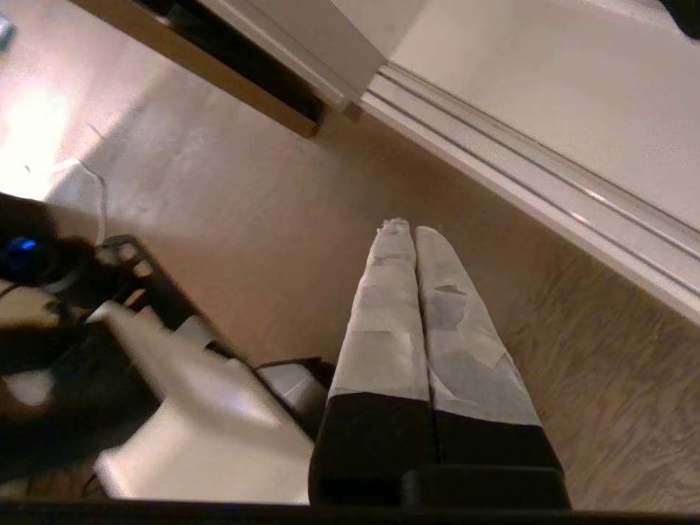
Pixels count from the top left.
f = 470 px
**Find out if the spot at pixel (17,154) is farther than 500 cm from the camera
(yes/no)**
no

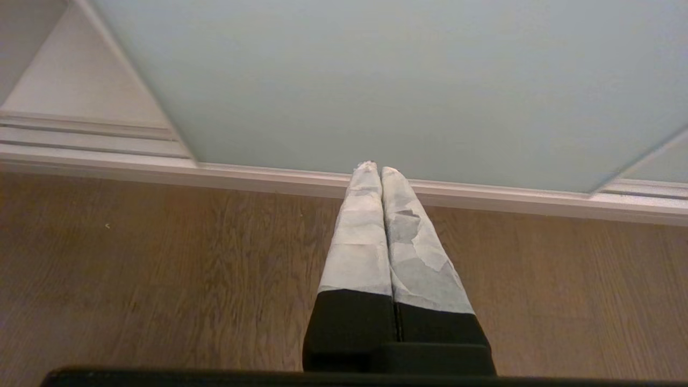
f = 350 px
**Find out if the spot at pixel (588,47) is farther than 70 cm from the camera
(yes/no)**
no

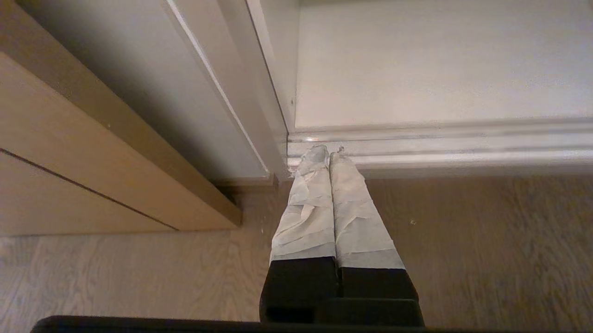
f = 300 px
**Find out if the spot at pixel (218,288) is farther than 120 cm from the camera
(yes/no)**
no

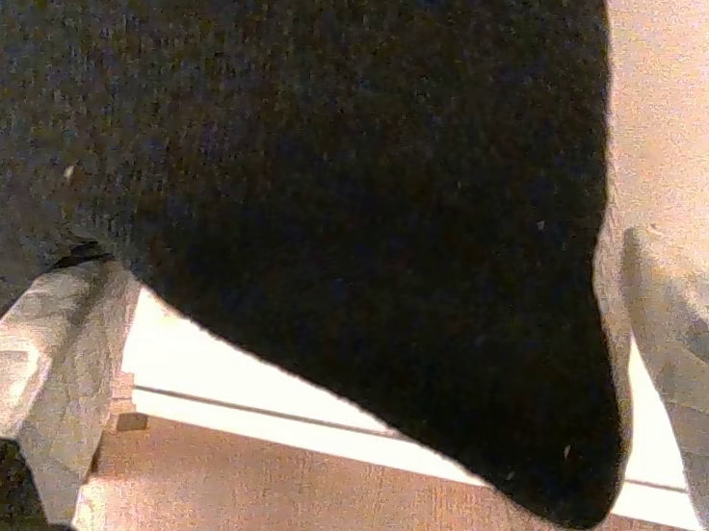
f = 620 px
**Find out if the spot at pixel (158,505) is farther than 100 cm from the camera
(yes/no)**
no

